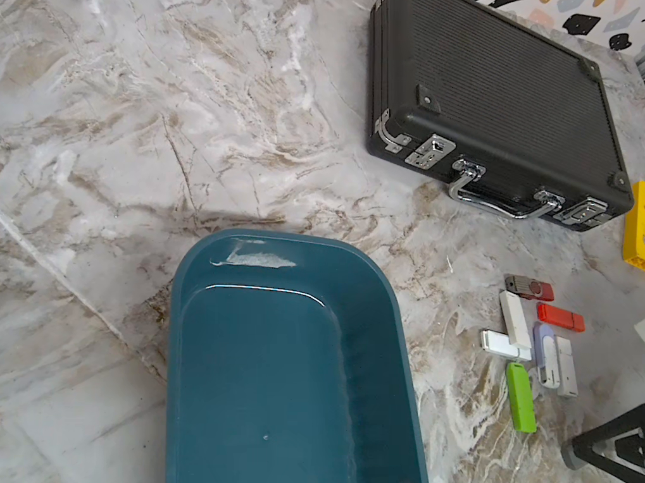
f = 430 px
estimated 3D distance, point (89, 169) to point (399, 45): 317 mm.
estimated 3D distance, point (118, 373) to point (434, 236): 323 mm.
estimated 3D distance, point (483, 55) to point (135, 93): 364 mm.
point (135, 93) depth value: 349 mm.
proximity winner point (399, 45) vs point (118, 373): Point (118, 373).
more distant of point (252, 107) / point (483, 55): Point (483, 55).
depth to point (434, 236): 456 mm.
